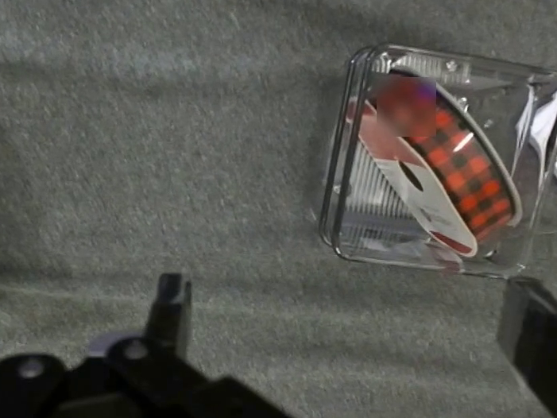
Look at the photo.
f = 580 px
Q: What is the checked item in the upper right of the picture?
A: It is a spool of red and black checked ribbon.
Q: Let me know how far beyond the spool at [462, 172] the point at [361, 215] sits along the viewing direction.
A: 1.8 inches.
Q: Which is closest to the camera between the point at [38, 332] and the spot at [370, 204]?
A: The spot at [370, 204].
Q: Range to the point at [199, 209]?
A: 14.4 inches.
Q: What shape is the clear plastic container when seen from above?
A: It is roughly rectangular with rounded corners.
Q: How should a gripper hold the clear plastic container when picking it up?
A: Gently, by its rim, keeping it level.
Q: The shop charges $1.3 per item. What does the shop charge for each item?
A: $1.3 per item
